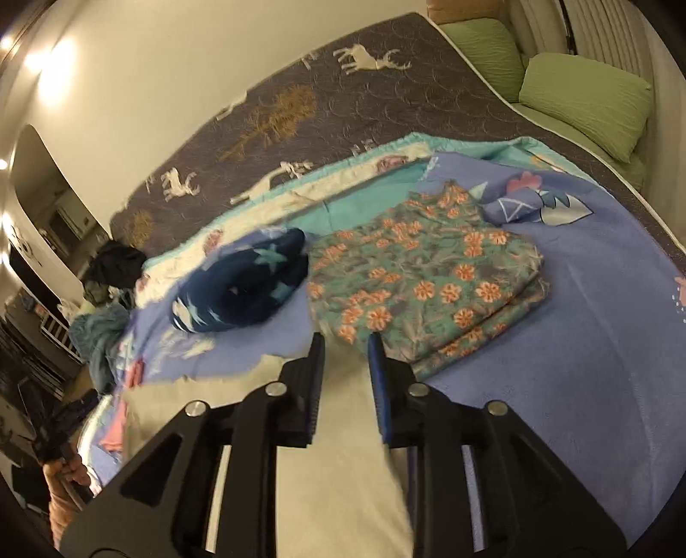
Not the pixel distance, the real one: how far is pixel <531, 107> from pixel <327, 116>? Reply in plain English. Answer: The distance is about 76.8cm.
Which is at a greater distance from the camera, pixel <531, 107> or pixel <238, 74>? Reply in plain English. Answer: Pixel <238, 74> is further away.
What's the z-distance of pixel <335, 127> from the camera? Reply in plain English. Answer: Pixel <335, 127> sits about 77.7cm away.
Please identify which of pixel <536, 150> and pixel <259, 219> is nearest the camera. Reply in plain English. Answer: It's pixel <536, 150>.
